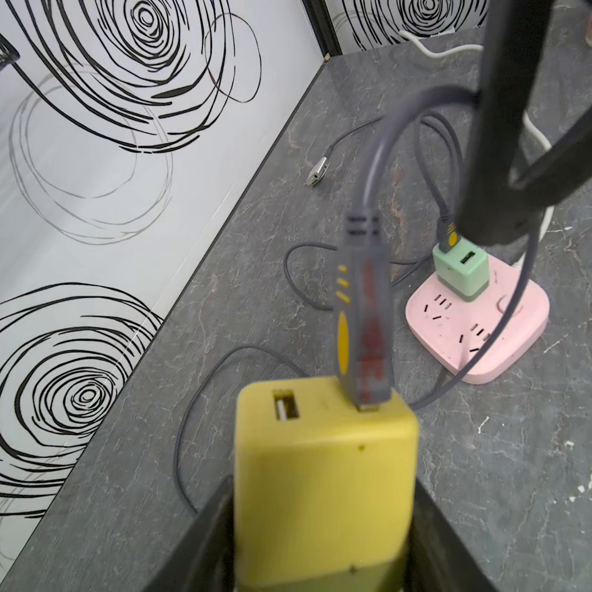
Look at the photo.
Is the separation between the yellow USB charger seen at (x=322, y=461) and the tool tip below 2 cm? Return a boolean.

False

